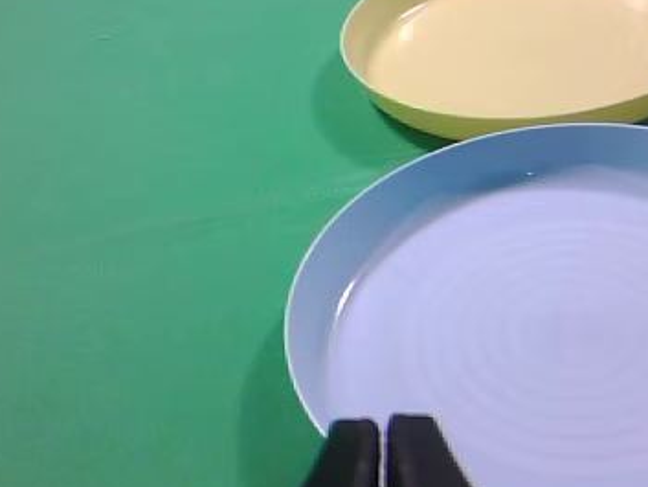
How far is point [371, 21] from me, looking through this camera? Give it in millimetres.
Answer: Around 499 mm.
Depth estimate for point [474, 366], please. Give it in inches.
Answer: Around 12.2 in.
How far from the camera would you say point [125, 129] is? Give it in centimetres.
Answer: Around 48.5 cm.
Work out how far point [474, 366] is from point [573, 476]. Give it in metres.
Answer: Around 0.053 m.
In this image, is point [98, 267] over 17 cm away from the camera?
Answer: Yes.
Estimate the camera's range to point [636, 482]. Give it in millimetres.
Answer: Around 265 mm.
